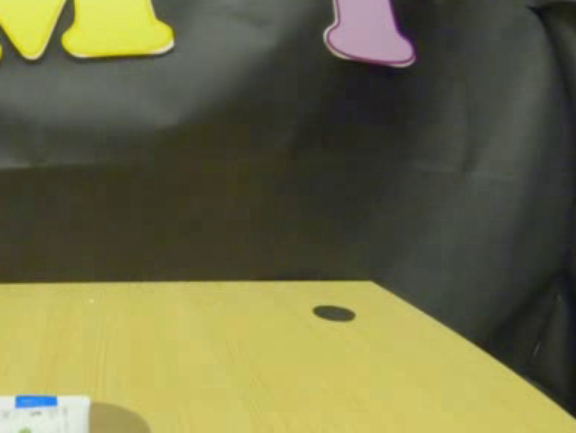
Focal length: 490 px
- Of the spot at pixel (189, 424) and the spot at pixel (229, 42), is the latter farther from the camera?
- yes
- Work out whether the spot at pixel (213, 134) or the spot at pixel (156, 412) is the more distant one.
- the spot at pixel (213, 134)
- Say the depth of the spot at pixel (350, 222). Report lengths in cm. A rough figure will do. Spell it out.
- seventy-two centimetres
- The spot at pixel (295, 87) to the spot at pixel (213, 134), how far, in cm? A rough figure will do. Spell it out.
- fourteen centimetres
